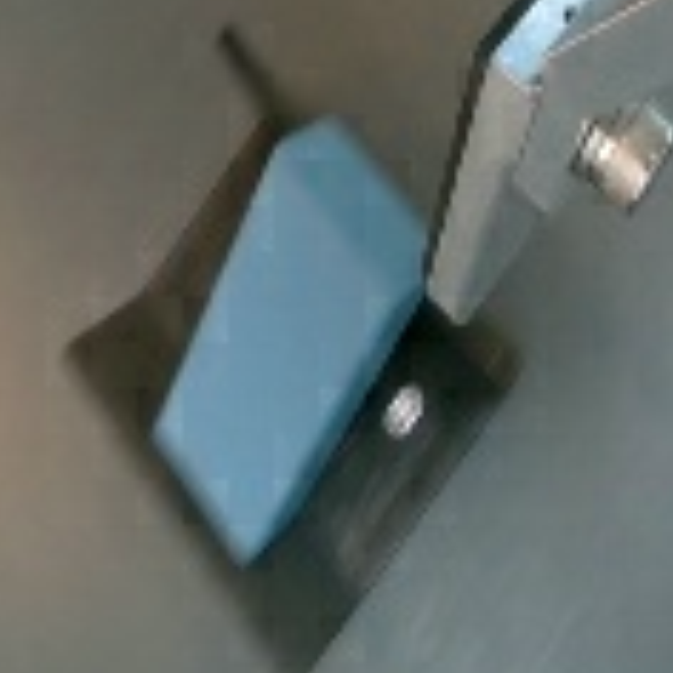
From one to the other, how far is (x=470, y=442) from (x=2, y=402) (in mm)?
187

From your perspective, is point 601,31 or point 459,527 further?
point 459,527

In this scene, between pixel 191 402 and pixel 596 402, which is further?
pixel 596 402

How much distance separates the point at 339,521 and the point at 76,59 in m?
0.18

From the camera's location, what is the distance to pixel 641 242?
329 mm

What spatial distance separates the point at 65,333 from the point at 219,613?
0.10m

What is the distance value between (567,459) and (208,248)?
14.2 cm

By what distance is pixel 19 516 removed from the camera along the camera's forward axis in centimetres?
35.4

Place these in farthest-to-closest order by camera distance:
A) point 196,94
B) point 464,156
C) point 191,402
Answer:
point 196,94 → point 191,402 → point 464,156

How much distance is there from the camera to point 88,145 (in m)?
0.36

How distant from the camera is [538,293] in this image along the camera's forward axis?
33.3 centimetres

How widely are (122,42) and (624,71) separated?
30.0 cm

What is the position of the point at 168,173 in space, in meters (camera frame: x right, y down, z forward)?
(-0.069, -0.050, 0.356)

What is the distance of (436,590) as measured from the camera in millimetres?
330

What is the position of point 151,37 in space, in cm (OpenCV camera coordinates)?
(-7.8, -9.4, 36.2)

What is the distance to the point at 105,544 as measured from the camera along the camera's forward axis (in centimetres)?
34.8

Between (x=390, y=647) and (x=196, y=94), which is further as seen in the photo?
(x=196, y=94)

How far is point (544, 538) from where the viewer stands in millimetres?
326

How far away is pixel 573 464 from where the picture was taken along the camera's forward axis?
1.072 feet

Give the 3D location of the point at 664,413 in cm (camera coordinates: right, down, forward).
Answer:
(11.0, 1.9, 32.4)

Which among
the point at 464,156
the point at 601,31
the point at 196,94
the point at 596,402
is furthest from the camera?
the point at 196,94

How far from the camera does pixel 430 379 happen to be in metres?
0.33

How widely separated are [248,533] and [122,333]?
0.253 ft
